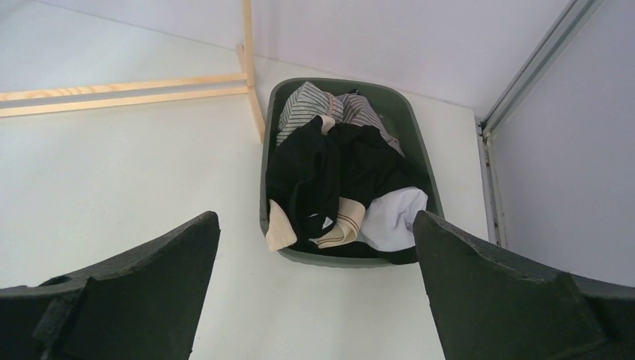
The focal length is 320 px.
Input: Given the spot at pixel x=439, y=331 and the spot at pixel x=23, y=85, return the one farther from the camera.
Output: The spot at pixel x=23, y=85 sits farther back.
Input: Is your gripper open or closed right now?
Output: My gripper is open, with its two fingers wide apart.
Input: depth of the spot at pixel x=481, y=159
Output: That's 60.9 cm.
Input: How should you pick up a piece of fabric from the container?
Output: Pinch a loose fold and lift gently
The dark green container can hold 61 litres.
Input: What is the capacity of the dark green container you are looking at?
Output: 61 litres
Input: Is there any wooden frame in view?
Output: Yes, at the upper left
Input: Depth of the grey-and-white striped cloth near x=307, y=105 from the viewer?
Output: I'd say 47.7 cm.
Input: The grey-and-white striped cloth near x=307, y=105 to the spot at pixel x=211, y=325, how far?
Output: Straight line: 31.7 cm.
